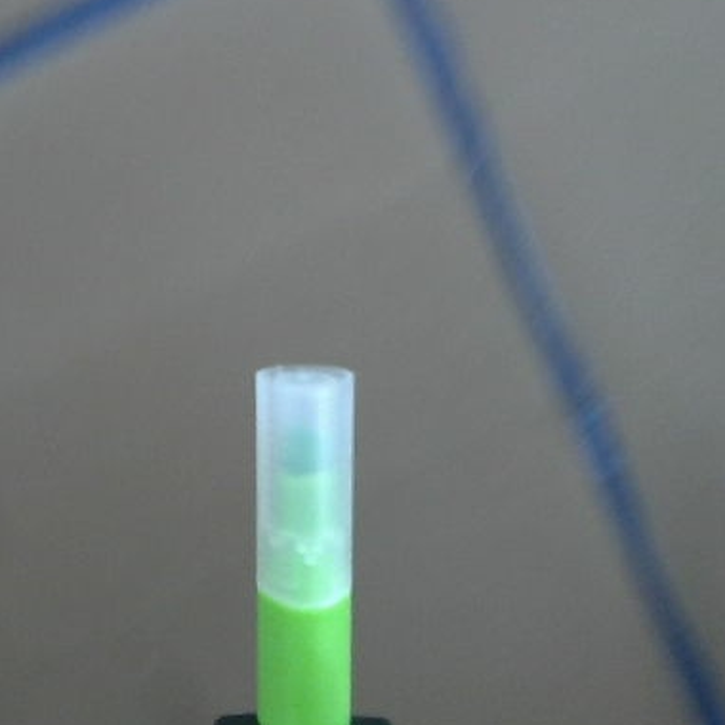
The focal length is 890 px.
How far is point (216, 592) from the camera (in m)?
0.253
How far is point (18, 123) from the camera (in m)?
0.240
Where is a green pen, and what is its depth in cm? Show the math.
Position in the image: (304, 401)
Endpoints: (258, 558), (350, 558)
Size in the image = 350 - 258 = 92 px
Real size ≈ 1.5 cm
Distance = focal length * real size / size in the image = 890 * 1.5 / 92 = 14.5 cm
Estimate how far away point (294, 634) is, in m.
0.142
